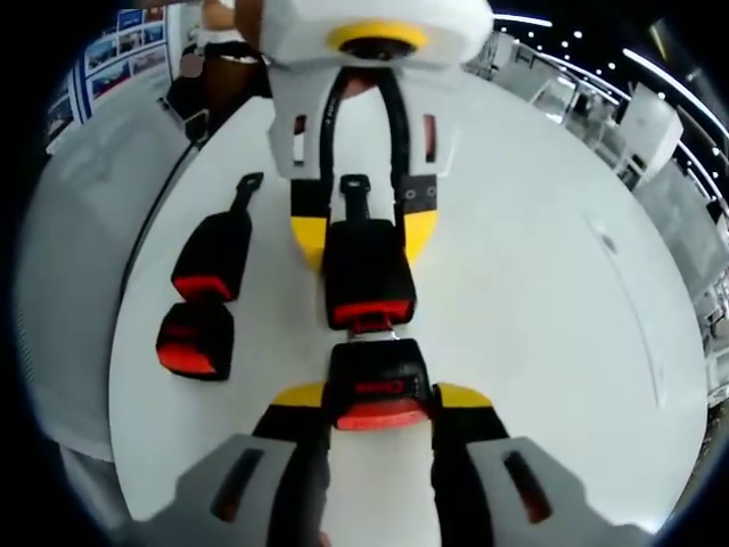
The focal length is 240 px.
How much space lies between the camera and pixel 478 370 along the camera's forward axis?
136 mm

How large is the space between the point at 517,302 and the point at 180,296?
26.9 centimetres

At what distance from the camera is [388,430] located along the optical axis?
4.56 inches

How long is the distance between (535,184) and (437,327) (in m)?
0.288

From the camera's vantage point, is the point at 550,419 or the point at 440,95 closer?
the point at 440,95

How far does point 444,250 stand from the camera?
187 millimetres

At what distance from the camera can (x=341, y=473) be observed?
100 millimetres

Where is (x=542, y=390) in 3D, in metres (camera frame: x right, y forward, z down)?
(0.122, 0.127, 0.079)

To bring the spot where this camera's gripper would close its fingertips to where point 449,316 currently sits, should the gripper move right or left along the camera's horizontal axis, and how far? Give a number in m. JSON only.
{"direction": "right", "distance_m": 0.048}

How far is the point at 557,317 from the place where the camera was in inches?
6.28

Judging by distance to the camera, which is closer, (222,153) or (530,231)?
(530,231)

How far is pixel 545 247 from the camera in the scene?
0.202m

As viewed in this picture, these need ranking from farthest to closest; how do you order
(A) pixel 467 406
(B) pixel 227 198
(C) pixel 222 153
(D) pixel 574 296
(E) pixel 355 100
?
(E) pixel 355 100
(C) pixel 222 153
(B) pixel 227 198
(D) pixel 574 296
(A) pixel 467 406

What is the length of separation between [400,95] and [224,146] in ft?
1.087

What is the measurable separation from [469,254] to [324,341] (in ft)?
0.434

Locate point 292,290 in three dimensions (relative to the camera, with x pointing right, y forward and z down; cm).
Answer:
(-5.5, 16.0, 0.7)

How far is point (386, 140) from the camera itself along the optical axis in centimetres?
28.9

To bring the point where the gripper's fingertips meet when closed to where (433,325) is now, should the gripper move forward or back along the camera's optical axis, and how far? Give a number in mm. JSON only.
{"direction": "forward", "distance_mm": 27}

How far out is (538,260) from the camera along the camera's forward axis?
19.1 cm

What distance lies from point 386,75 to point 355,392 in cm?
14.8

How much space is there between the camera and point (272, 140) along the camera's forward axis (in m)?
0.095

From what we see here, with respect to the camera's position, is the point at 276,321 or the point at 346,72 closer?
the point at 346,72

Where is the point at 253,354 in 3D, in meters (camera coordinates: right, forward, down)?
(-0.074, 0.133, 0.047)

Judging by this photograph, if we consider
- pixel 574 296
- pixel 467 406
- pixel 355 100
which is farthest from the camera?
pixel 355 100

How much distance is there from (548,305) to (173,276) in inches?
11.28

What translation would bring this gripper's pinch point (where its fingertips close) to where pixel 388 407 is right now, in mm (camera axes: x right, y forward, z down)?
(4, -27, -3)

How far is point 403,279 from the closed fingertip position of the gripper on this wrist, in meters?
0.063
